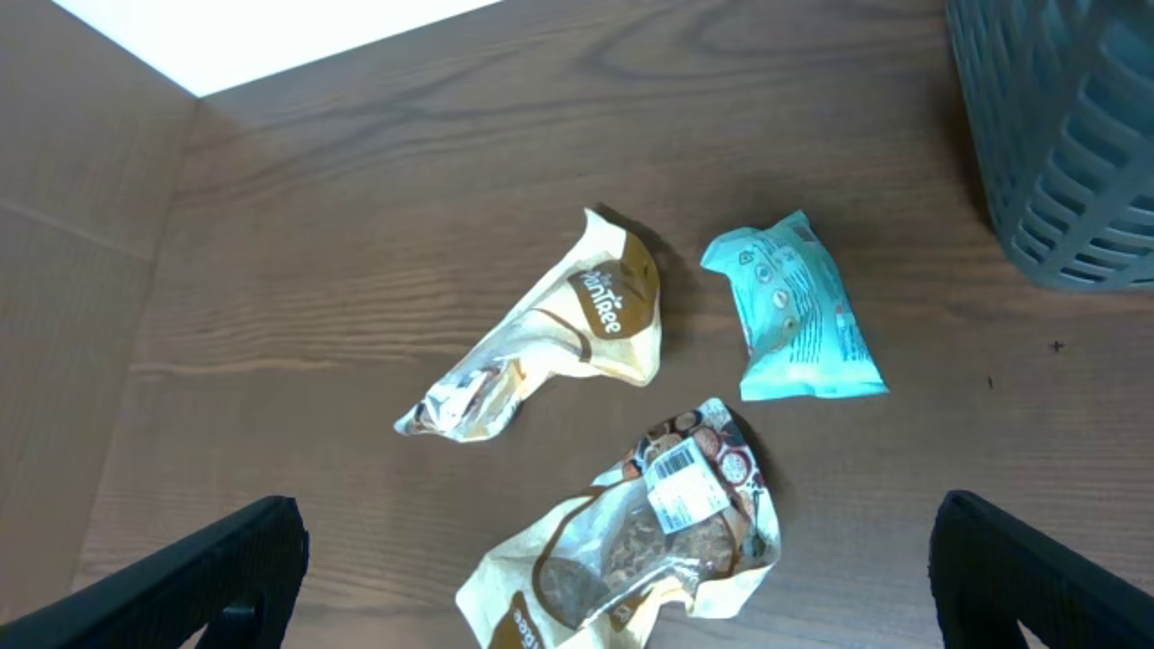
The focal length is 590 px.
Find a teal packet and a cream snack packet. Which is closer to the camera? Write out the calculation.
Teal packet: at (812, 359), depth ≈ 32.7 cm
Cream snack packet: at (579, 330), depth ≈ 37.3 cm
Depths: 32.7 < 37.3
Closer: teal packet
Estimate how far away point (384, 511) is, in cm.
44.8
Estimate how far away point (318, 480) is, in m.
0.480
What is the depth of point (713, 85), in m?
0.444
